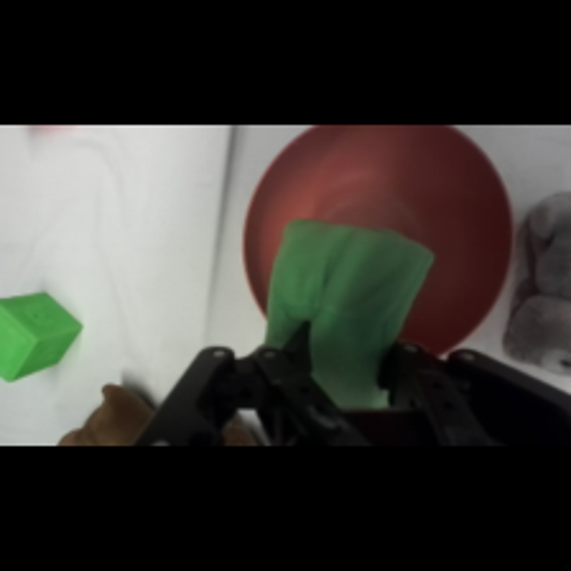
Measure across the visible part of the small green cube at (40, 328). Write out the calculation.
Physical size: about 7.2 cm
Edge pixels: (40, 294), (40, 368)
Size in pixels = 368 - 294 = 74 px
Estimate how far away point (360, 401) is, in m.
0.137
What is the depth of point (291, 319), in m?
0.141
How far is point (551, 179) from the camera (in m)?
0.237
